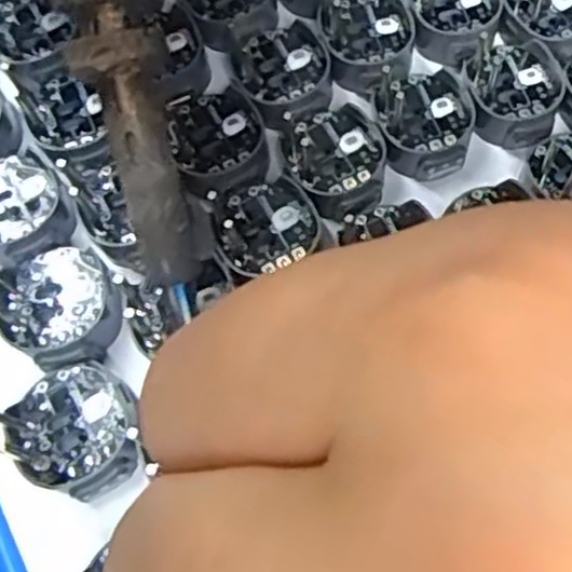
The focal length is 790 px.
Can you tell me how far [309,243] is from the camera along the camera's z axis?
0.636 ft

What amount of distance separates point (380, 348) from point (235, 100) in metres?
0.154

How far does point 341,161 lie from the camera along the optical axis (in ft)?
0.662

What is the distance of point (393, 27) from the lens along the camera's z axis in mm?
213

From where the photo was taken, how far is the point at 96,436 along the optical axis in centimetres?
18.3

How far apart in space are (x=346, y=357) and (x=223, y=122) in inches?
5.85

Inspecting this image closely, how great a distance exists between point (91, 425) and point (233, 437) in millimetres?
110

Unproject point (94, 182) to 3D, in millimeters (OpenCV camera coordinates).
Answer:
(-47, -27, 205)

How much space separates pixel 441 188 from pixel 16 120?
11.3cm

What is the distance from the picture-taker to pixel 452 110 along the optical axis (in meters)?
0.202

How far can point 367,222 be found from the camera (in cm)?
19.4

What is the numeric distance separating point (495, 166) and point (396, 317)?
0.150 meters

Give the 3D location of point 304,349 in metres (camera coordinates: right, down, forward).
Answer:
(0.002, 0.006, 0.074)

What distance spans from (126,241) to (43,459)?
0.174 ft

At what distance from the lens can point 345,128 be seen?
20.4 centimetres

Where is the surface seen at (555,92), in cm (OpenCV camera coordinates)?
(7.2, -5.2, 20.0)

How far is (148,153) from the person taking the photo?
0.168 metres

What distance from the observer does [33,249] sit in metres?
0.200
